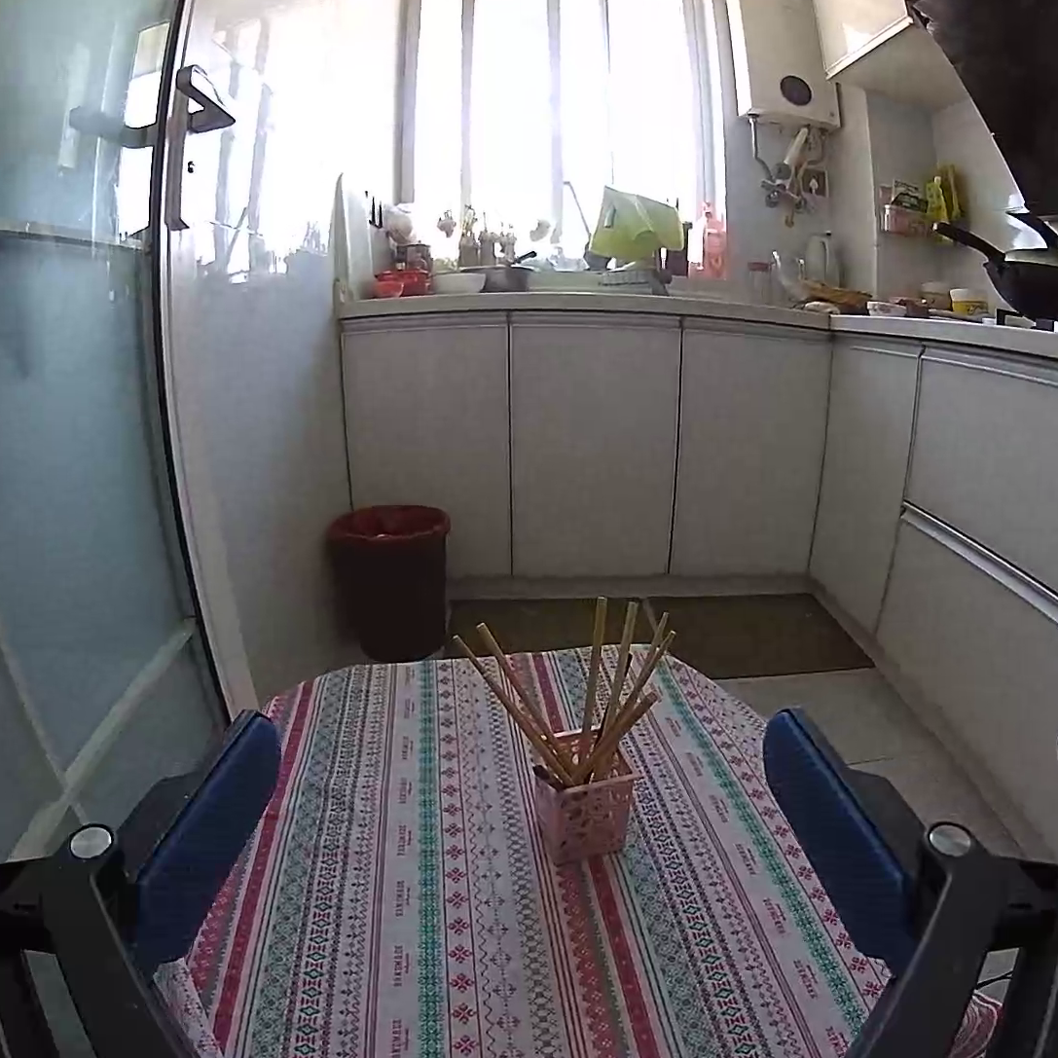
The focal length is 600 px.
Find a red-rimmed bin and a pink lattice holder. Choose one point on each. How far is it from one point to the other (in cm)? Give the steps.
Red-rimmed bin: at (388, 552), depth ≈ 117.8 cm
Pink lattice holder: at (583, 820), depth ≈ 46.9 cm
Offset across the image ≈ 39.2 cm
Depth offset = 117.8 - 46.9 = 70.9 cm
Distance = sqrt(offset across the image^2 + depth offset^2) = sqrt(39.2^2 + 70.9^2) = 81.0 cm
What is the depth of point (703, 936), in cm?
39.9
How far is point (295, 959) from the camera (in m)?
0.370
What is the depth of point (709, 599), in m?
1.536
